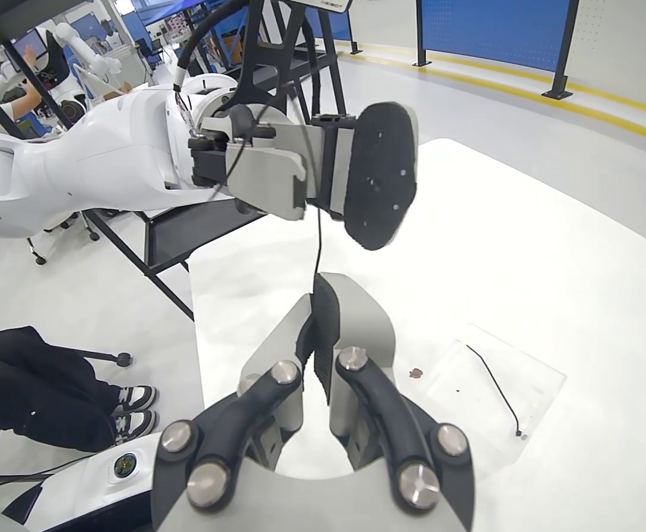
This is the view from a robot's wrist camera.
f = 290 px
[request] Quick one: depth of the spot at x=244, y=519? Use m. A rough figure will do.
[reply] 0.05 metres, roughly.
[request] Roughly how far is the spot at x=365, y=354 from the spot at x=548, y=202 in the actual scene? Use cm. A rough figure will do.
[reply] Around 50 centimetres.
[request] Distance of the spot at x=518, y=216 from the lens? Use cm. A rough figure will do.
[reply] It's 42 centimetres away.
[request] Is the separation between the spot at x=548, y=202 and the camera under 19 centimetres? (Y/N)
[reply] N.
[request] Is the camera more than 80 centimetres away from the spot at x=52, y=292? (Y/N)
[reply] Y.
